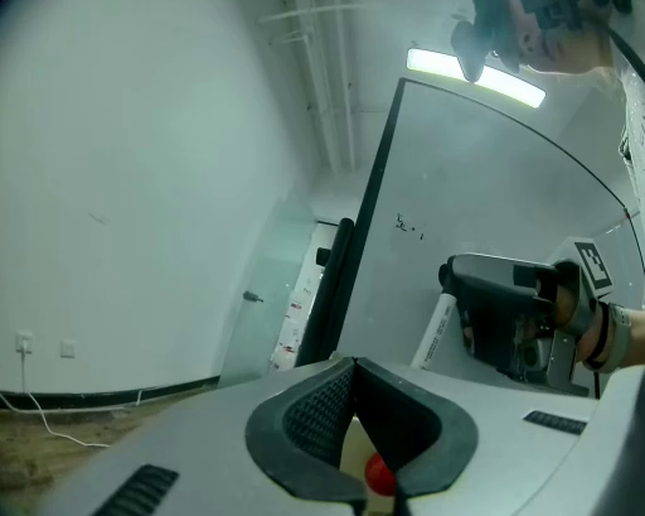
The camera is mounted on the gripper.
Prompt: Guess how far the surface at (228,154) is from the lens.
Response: 149.2 centimetres

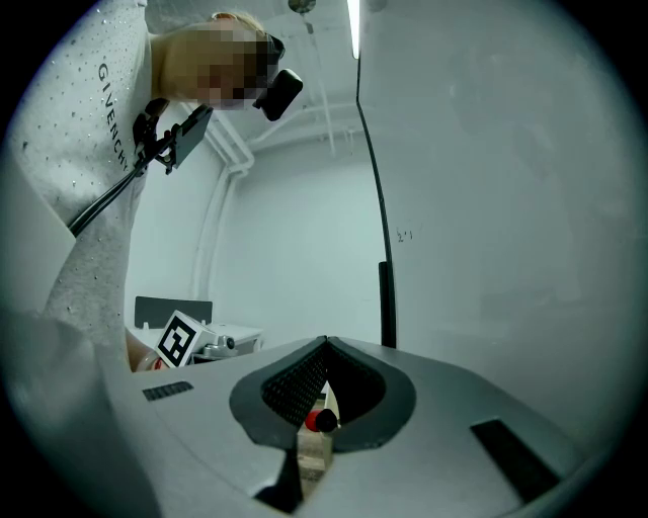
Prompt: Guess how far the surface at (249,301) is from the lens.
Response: 167.2 centimetres

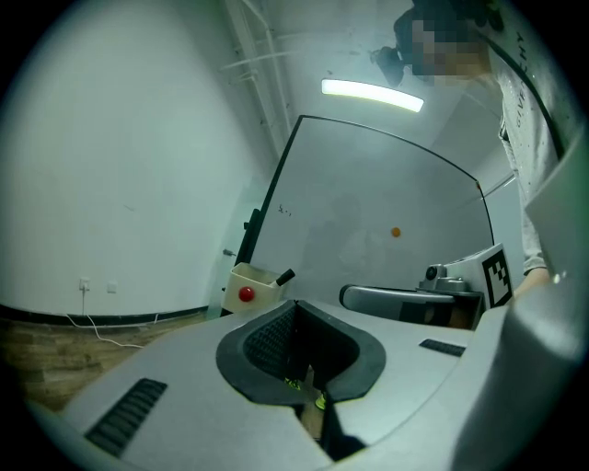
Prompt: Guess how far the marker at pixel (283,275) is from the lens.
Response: 28.4 centimetres

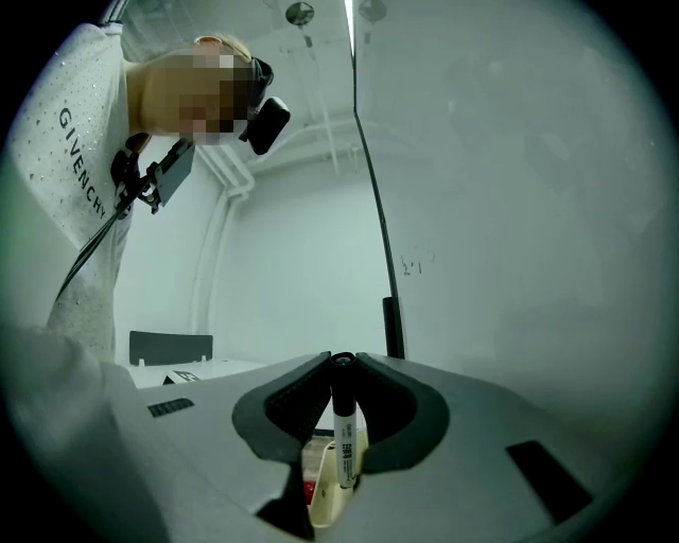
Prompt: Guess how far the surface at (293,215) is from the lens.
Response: 193.8 centimetres

